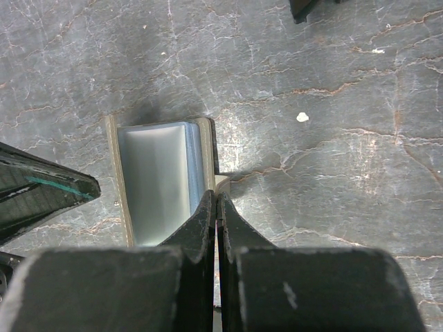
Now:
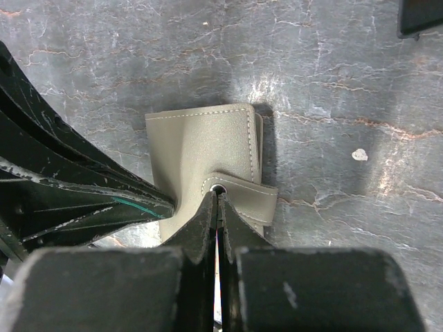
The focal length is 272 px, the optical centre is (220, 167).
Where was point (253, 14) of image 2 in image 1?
[197, 37]
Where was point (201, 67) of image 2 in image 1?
[167, 86]
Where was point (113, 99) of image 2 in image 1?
[97, 133]
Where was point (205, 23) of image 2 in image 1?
[163, 53]
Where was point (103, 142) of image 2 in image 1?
[94, 173]
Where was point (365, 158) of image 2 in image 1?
[307, 118]
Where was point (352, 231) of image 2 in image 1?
[316, 179]
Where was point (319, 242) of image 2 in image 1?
[294, 198]
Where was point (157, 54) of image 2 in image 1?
[129, 86]
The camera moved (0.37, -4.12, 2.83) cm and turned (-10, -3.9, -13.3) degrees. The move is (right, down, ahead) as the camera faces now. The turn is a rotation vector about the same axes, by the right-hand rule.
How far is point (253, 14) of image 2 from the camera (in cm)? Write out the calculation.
In image 1: (197, 37)
Lens distortion: small
Corrected for the turn = (197, 37) rotated by (10, 3.9, 13.3) degrees = (254, -27)
Disparity in y = -27 - 14 = -41 px
Pixels from centre = -27 - 167 = -194 px
Depth = (focal length * move down - pixels from centre * move ahead) / disparity = (272 * (-4.12) - (-194) * 2.83) / (-41) = (-1120.64 - (-549.02)) / (-41) = -571.62 / (-41) = 13.9 cm
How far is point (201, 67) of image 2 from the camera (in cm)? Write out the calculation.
In image 1: (167, 86)
Lens distortion: small
Corrected for the turn = (167, 86) rotated by (10, 3.9, 13.3) degrees = (210, 23)
Disparity in y = 23 - 67 = -44 px
Pixels from centre = 23 - 167 = -144 px
Depth = (focal length * move down - pixels from centre * move ahead) / disparity = (272 * (-4.12) - (-144) * 2.83) / (-44) = (-1120.64 - (-407.52)) / (-44) = -713.12 / (-44) = 16.2 cm
